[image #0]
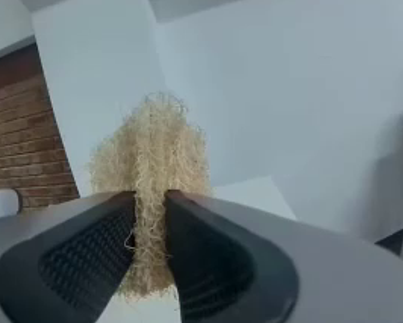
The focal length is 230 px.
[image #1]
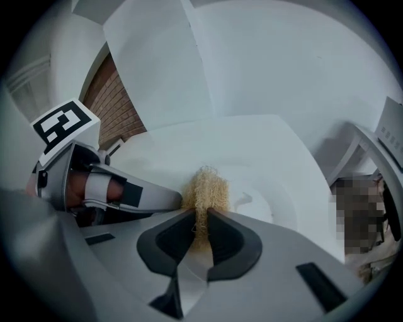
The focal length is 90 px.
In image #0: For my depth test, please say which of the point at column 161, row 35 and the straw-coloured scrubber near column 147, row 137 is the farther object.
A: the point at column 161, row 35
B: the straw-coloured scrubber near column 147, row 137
A
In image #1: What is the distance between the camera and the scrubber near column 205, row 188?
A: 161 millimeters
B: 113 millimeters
B
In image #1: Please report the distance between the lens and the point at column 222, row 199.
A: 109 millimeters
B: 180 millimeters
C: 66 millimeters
A
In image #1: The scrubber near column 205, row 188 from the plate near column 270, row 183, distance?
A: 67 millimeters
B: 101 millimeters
B
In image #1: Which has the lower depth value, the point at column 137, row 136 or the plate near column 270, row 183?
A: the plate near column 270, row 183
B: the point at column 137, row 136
A
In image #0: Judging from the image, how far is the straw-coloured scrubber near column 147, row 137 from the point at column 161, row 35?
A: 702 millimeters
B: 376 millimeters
A
